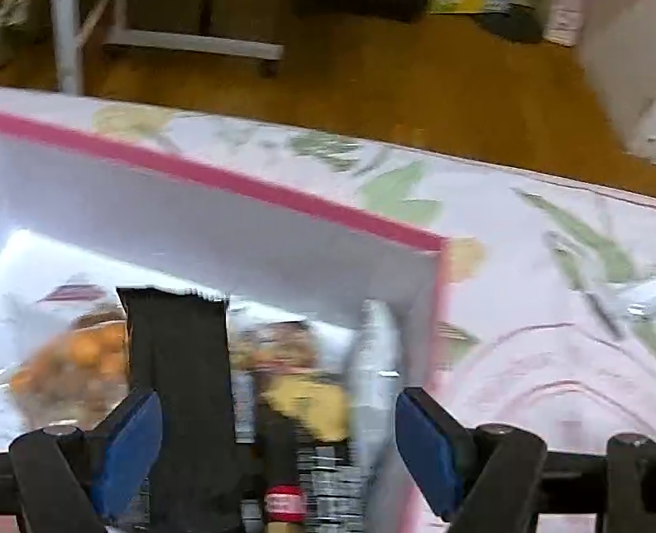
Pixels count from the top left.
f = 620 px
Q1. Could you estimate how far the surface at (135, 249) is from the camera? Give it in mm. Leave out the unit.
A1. 394

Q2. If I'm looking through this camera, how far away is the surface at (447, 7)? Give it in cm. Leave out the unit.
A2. 163.2

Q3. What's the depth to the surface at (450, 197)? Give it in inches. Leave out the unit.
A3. 20.3

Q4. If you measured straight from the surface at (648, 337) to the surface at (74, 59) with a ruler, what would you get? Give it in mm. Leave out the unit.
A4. 910

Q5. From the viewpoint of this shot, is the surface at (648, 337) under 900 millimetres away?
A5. Yes.

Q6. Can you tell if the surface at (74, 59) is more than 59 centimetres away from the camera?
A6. Yes.

